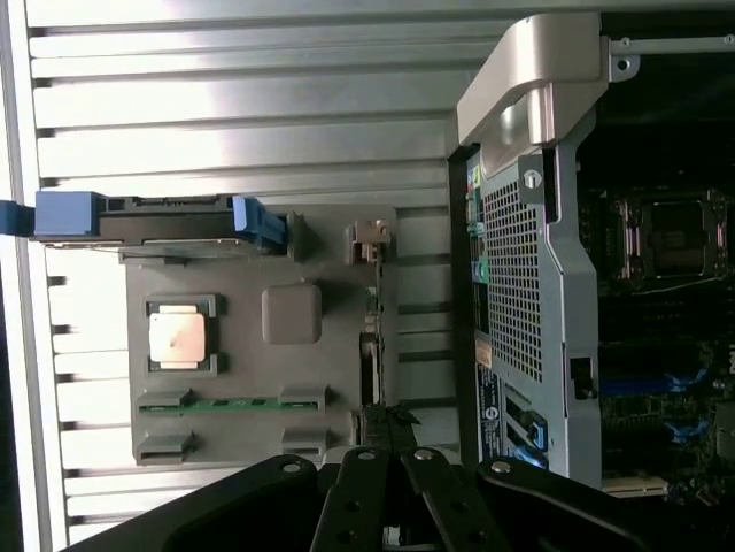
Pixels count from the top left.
The square silver processor socket seen at column 177, row 334 — how wide is it in reality?
(A) 0.012m
(B) 0.043m
(C) 0.023m
Answer: (B) 0.043m
